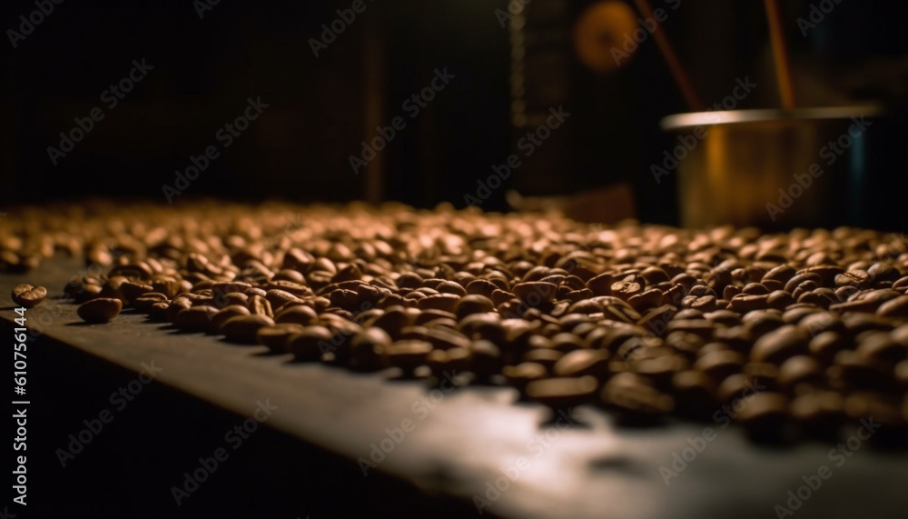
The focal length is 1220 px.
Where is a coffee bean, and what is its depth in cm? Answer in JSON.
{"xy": [562, 391], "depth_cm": 17.8}
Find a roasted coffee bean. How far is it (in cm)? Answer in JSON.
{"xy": [636, 397], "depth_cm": 17.5}
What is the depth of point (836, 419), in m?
0.167
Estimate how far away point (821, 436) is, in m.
0.166
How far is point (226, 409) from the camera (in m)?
0.180
